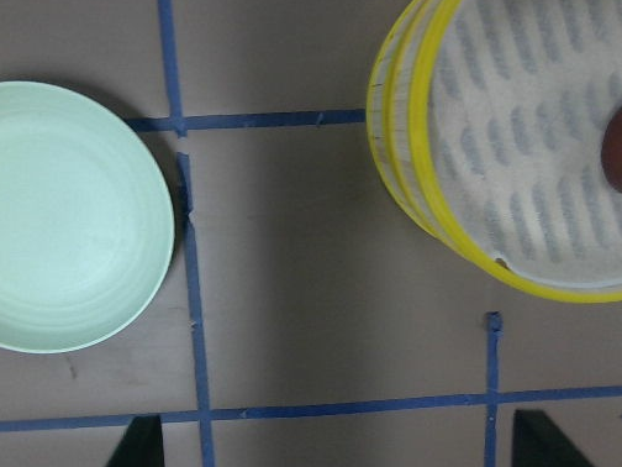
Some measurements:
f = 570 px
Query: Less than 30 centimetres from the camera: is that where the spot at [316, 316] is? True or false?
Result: false
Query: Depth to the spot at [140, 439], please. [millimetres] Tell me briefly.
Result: The range from the camera to the spot at [140, 439] is 132 millimetres.
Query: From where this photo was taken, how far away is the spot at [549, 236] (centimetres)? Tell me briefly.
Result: The camera sees the spot at [549, 236] at a depth of 37 centimetres.
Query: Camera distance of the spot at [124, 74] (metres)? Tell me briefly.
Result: Along the camera's viewing axis, the spot at [124, 74] is 0.41 metres out.
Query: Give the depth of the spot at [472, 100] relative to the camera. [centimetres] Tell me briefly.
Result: Seen from the camera, the spot at [472, 100] lies at a depth of 35 centimetres.
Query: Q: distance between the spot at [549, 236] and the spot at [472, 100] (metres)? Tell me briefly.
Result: The spot at [472, 100] lies at a distance from the spot at [549, 236] of about 0.10 metres.
